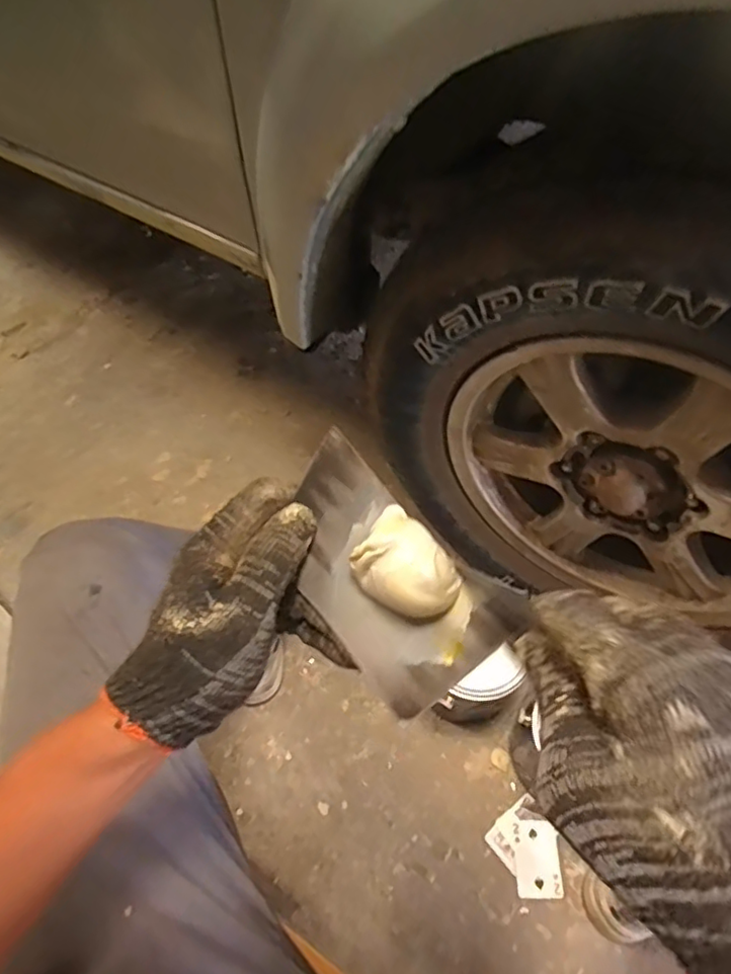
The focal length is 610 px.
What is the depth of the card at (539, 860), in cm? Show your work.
Endpoints: (534, 820), (539, 900)
Actual span: about 10.4 cm
Span in the image = sqrt((539 - 534)^2 + (900 - 820)^2) = 80 px
Depth = focal length * actual span / span in the image = 610 * 10.4 / 80 = 79.3 cm
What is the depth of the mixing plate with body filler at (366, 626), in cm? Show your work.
Endpoints: (316, 452), (521, 634)
Actual span: about 13.1 cm
Span in the image = sqrt((521 - 316)^2 + (634 - 452)^2) = 274 px
Depth = focal length * actual span / span in the image = 610 * 13.1 / 274 = 29.2 cm
